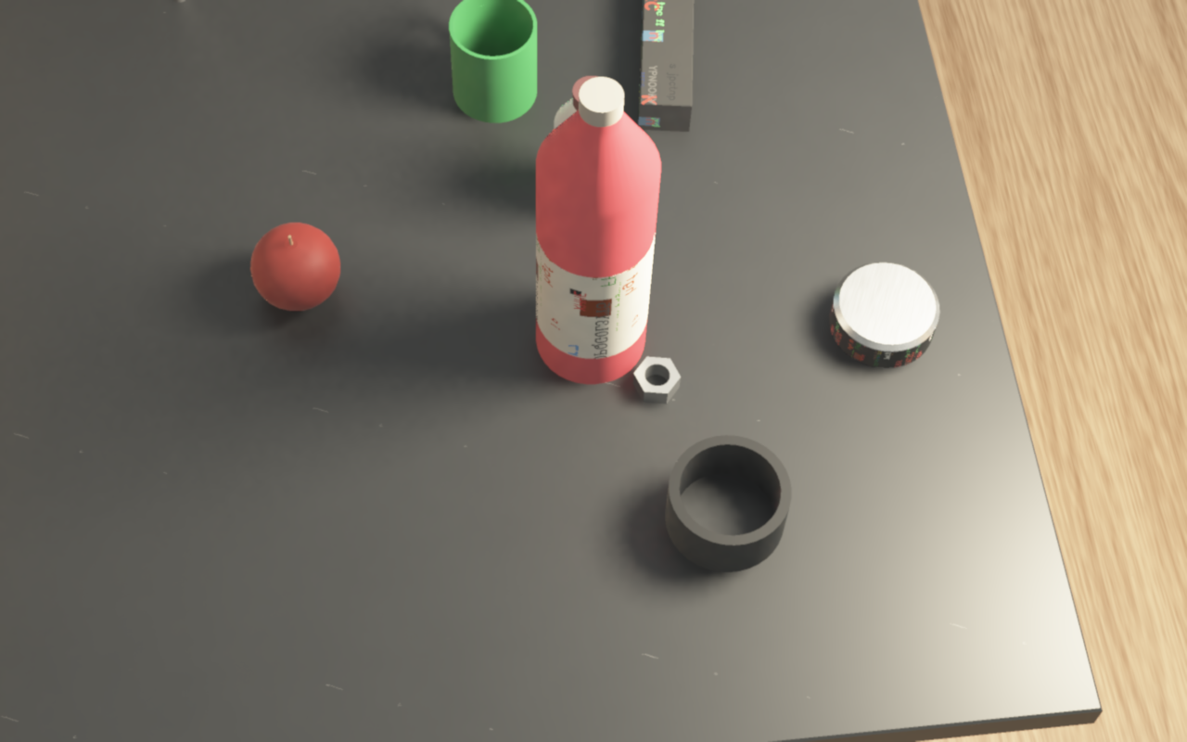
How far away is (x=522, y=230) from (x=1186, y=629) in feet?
3.624

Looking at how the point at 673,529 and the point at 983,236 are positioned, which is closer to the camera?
the point at 673,529

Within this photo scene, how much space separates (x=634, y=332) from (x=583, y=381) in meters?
0.066

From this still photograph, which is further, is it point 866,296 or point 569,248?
point 866,296

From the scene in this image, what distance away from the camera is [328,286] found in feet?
4.990

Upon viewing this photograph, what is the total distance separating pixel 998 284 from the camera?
251.6 cm

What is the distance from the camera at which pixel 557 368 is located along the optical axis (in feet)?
4.990

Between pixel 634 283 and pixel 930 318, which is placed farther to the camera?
pixel 930 318

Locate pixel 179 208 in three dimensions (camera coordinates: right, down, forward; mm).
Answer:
(-346, -136, 1601)

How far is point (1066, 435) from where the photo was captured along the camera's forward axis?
94.64 inches

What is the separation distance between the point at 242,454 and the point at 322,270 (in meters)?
0.158

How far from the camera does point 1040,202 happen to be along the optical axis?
2585mm

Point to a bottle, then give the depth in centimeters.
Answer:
(594, 237), 134.7 centimeters

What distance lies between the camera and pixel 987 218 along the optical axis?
8.429 feet

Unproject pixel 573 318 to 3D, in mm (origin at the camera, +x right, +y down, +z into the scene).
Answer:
(-15, -40, 1445)

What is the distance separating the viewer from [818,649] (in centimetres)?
141.6

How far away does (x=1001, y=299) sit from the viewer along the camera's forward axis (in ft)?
8.217

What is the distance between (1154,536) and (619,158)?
1275 millimetres
